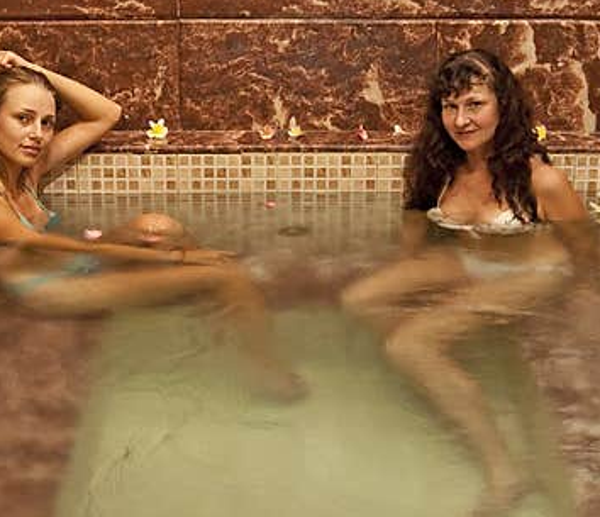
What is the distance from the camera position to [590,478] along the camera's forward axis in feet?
7.79

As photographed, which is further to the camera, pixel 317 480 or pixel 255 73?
pixel 255 73

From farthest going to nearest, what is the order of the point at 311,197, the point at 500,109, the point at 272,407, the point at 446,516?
the point at 311,197 > the point at 500,109 > the point at 272,407 > the point at 446,516

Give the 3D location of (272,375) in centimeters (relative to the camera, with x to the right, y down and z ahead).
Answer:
(-6, 25, 289)

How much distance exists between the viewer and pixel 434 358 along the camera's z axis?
295 centimetres

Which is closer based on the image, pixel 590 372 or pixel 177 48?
pixel 590 372

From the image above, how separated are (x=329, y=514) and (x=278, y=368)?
27.7 inches

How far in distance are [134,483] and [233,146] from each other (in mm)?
2179

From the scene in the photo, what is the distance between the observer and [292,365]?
295 cm

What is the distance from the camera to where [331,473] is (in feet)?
7.92

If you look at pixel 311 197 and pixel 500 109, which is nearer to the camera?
pixel 500 109

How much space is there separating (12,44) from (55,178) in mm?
541

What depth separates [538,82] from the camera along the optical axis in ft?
15.1

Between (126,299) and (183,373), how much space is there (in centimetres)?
47

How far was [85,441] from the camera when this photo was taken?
255 centimetres

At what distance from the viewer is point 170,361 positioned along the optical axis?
2968 millimetres

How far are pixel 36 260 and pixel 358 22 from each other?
1.56 meters

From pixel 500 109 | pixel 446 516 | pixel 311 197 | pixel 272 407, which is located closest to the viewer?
pixel 446 516

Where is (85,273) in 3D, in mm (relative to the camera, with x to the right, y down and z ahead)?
(-546, 40, 3461)

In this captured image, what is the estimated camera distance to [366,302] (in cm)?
335

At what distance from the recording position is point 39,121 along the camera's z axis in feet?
12.1

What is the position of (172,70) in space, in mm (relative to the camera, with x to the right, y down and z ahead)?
(-426, -625, 4577)

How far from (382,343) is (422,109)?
1714 mm
